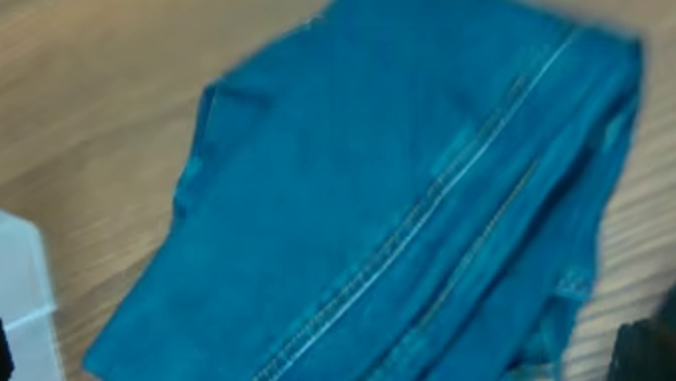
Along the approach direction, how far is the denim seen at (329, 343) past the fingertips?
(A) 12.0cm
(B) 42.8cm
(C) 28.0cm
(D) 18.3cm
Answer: D
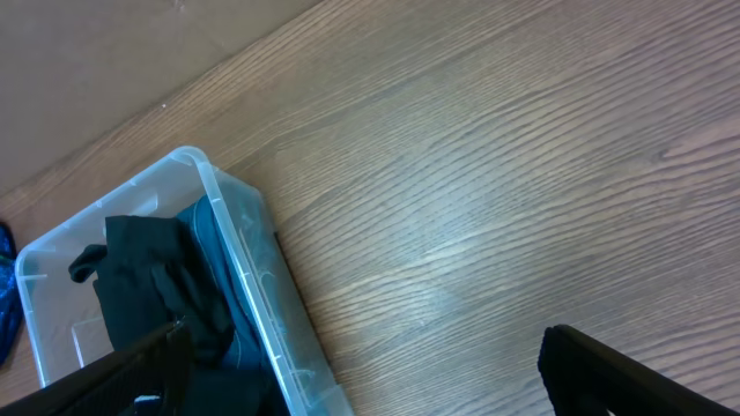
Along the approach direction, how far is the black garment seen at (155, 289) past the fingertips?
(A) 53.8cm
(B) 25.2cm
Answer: B
